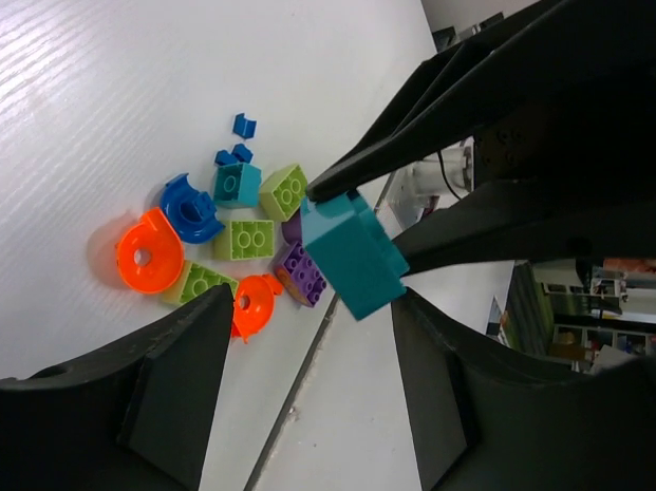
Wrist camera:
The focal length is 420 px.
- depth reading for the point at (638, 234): 0.116 m
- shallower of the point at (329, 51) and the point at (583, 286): the point at (329, 51)
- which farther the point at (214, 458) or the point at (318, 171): the point at (318, 171)
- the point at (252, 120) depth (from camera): 0.354 m
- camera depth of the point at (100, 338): 0.260 m
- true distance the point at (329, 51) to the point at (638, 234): 0.406 m
